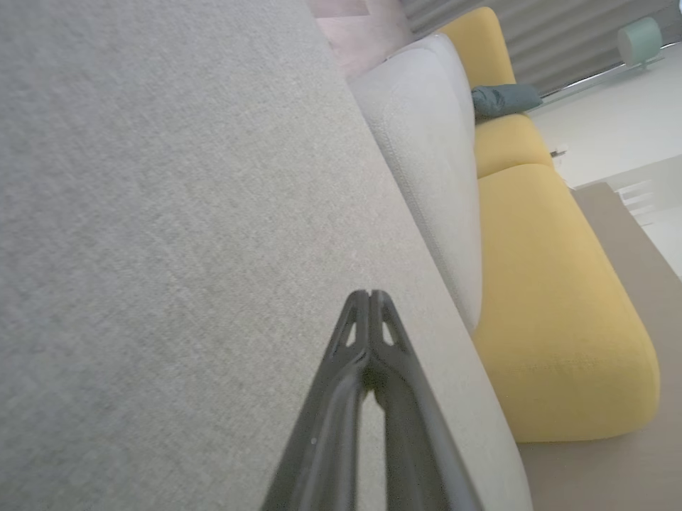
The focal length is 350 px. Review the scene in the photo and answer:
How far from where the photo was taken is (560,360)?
0.68 meters

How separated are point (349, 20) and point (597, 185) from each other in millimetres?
1451

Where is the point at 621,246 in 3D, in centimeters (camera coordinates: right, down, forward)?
(106.5, -3.6, 122.8)

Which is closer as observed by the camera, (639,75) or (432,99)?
(432,99)

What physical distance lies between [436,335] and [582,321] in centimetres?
56.0

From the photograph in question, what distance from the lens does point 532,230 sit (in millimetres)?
1072

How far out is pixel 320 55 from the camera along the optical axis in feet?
1.09

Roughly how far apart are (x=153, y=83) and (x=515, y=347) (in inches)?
31.75

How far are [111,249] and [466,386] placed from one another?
1.224 ft

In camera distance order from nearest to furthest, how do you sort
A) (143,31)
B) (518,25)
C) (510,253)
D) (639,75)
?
(143,31)
(510,253)
(639,75)
(518,25)

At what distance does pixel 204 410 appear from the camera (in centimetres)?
13.7

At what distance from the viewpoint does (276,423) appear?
0.16 m

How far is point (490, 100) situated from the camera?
2168 millimetres

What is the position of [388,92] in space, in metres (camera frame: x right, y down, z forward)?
(0.091, -0.307, 0.660)

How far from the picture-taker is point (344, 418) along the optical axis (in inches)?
2.55

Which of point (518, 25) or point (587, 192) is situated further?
point (518, 25)

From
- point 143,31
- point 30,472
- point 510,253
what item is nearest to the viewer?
point 30,472

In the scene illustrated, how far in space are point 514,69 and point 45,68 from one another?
149.89 inches

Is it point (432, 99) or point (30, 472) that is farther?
point (432, 99)

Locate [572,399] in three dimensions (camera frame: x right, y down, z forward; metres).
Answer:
(0.495, 0.309, 0.685)

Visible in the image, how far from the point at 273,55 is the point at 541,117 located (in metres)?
3.21

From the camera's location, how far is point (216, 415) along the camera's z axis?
0.14 meters

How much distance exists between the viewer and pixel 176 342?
0.447ft
